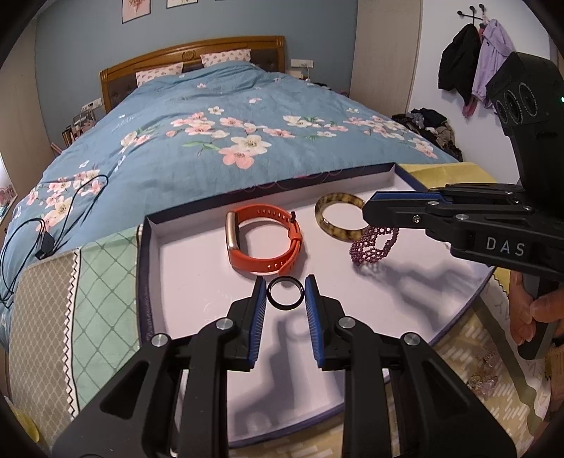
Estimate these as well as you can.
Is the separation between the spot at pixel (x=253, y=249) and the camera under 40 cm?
Yes.

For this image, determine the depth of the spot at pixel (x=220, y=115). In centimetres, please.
65.4 cm.

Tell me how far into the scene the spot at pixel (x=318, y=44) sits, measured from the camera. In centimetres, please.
166.1 cm.

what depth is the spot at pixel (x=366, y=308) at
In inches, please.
5.8 in.

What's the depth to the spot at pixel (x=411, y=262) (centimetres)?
17.8 cm.

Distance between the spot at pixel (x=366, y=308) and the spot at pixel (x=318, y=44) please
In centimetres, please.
251.1 cm.

